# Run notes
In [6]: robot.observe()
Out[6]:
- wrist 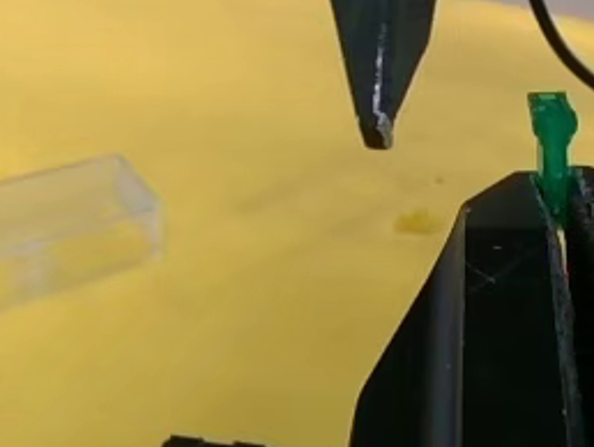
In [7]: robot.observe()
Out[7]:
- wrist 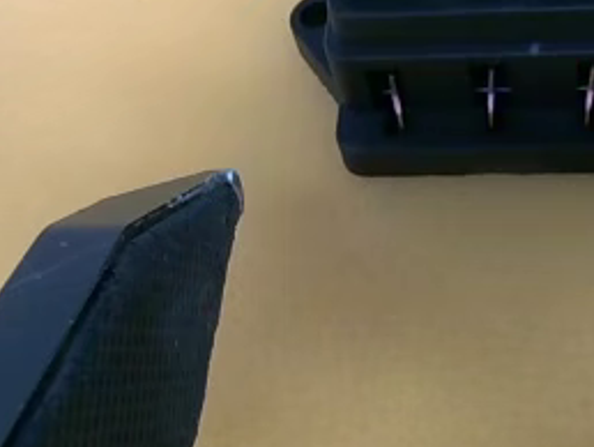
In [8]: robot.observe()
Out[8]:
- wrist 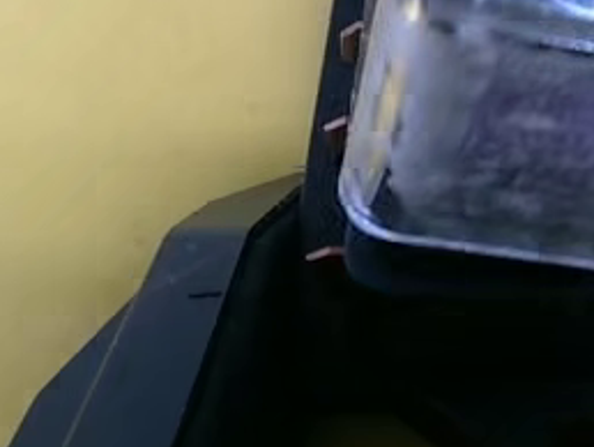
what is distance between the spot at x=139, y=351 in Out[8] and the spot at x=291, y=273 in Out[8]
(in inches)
Best guess: 0.6 inches.
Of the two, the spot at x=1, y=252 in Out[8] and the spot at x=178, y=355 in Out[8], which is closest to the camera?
The nearer one is the spot at x=178, y=355 in Out[8].
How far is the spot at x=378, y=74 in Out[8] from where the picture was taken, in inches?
Roughly 2.3 inches from the viewpoint.
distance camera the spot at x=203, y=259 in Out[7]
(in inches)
3.7 inches.
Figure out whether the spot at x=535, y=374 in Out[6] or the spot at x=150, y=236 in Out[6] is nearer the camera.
Should be the spot at x=535, y=374 in Out[6].
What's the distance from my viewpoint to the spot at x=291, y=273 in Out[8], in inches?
3.1 inches.
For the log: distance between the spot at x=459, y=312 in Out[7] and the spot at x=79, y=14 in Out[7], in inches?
Looks like 3.6 inches.
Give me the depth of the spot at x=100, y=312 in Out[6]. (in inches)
Close to 11.8 inches.
